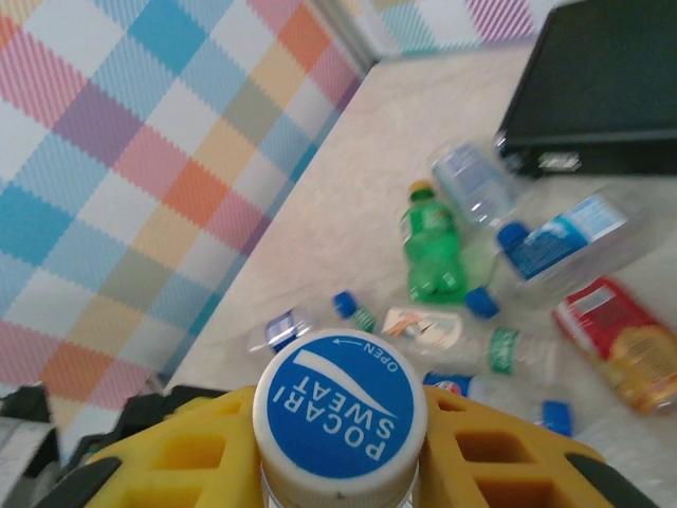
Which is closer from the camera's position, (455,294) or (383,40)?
(455,294)

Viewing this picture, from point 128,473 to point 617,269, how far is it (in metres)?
0.410

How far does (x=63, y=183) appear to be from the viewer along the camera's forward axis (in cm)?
58.1

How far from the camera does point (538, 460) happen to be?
0.218 ft

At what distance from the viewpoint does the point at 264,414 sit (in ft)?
0.240

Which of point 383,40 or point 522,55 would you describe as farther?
point 383,40

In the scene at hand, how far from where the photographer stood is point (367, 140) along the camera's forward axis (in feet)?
2.251

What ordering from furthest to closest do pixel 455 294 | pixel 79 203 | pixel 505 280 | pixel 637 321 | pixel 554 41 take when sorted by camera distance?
pixel 79 203 > pixel 554 41 > pixel 455 294 > pixel 505 280 > pixel 637 321

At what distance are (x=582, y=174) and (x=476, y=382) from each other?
23.7 cm

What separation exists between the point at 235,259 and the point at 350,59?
0.459 m

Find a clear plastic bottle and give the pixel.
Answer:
(341,402)

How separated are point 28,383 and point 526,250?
705mm

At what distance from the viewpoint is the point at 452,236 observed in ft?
1.432

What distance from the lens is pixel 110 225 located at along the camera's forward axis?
63.3cm

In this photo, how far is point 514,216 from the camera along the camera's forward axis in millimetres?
423

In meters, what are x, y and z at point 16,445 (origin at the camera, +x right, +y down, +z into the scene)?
(-0.097, 0.058, 0.126)

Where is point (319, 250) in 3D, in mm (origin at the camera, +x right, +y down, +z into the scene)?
(-20, -8, 622)

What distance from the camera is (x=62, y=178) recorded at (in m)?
0.579
